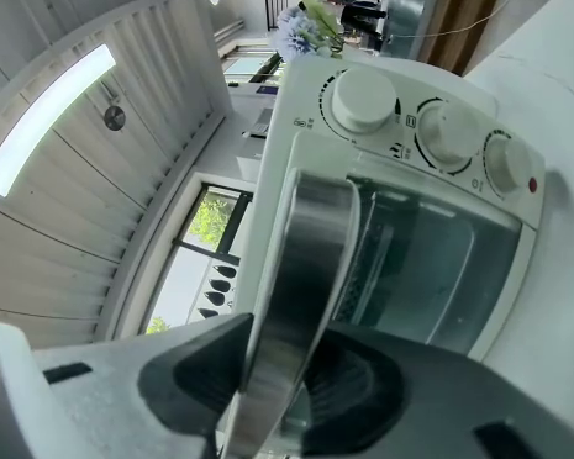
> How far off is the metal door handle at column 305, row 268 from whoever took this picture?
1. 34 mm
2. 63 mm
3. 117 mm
2.
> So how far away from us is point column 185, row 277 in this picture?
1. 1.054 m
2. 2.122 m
2.
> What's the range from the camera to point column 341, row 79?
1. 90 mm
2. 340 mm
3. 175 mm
1.
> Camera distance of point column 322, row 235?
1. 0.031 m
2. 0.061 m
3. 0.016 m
2.
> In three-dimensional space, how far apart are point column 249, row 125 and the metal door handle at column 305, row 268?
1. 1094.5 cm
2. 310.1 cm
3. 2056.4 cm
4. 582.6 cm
2.
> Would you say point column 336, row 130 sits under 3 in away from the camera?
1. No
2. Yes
1.
